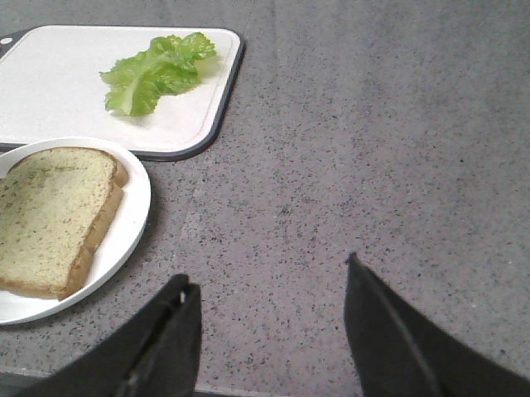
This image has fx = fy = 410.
- Does moving the lettuce to the image centre require increasing its x-coordinate?
- Yes
- Could a small rightward step, from the camera's view, help line the gripper up with the lettuce?
- No
